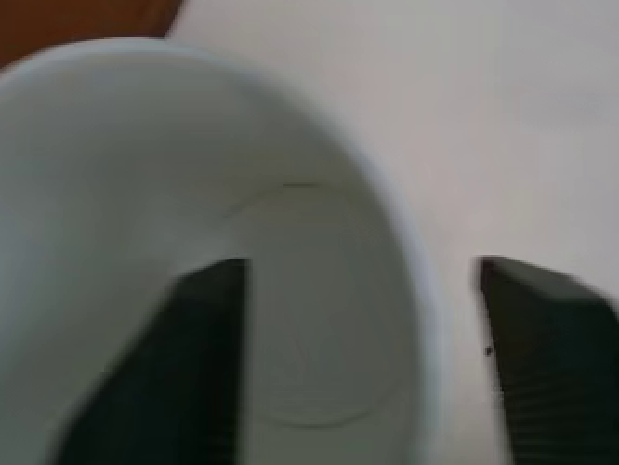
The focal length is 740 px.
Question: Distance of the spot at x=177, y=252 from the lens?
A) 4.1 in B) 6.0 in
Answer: B

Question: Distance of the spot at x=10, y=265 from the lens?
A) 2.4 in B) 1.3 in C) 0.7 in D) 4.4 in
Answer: D

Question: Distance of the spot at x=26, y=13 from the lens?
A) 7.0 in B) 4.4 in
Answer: A

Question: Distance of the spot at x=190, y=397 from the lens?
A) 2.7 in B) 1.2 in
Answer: A

